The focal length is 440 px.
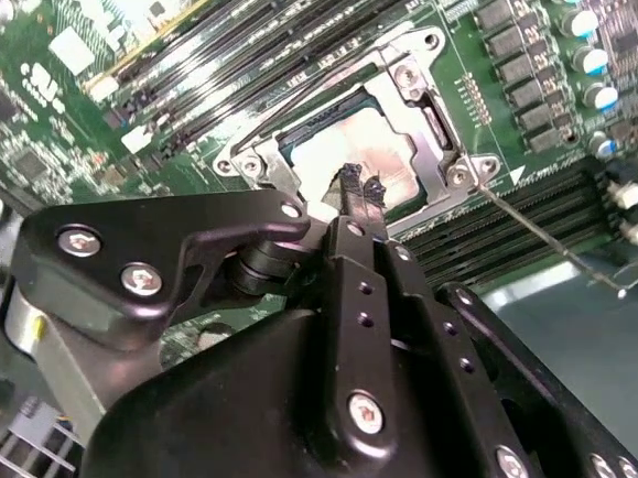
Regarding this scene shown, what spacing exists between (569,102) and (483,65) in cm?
3.7

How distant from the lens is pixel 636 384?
0.151m

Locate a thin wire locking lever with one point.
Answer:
(544, 235)

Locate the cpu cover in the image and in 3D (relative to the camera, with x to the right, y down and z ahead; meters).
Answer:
(413, 89), at (0.035, -0.055, 0.160)

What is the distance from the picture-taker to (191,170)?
0.186 metres

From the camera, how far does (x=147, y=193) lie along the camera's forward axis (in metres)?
0.193

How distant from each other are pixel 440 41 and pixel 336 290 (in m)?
0.110

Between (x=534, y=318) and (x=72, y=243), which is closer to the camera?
(x=72, y=243)

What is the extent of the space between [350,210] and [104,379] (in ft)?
0.289

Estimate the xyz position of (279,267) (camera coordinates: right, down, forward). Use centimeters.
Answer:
(-1.0, 0.7, 11.0)

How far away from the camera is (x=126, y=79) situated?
0.512 ft

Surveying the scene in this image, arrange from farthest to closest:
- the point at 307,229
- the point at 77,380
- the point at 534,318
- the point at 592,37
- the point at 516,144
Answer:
the point at 534,318 → the point at 516,144 → the point at 592,37 → the point at 307,229 → the point at 77,380

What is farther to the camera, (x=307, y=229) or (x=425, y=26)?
(x=425, y=26)

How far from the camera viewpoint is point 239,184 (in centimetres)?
18.8

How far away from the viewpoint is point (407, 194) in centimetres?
17.8

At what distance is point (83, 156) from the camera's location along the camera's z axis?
18.5 cm

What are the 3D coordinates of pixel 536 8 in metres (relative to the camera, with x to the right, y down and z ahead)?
(0.074, -0.079, 0.146)

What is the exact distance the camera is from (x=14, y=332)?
75mm

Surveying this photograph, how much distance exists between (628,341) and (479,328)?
95 millimetres
